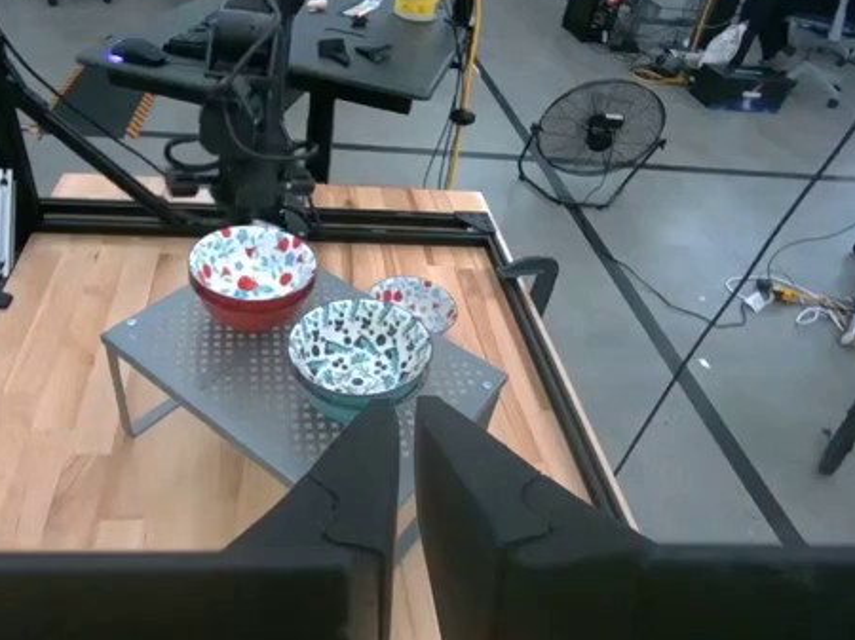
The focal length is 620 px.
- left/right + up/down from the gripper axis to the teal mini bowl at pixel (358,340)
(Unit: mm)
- 5 millimeters left and 138 millimeters down
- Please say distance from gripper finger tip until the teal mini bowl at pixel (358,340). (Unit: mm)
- ~391 millimeters
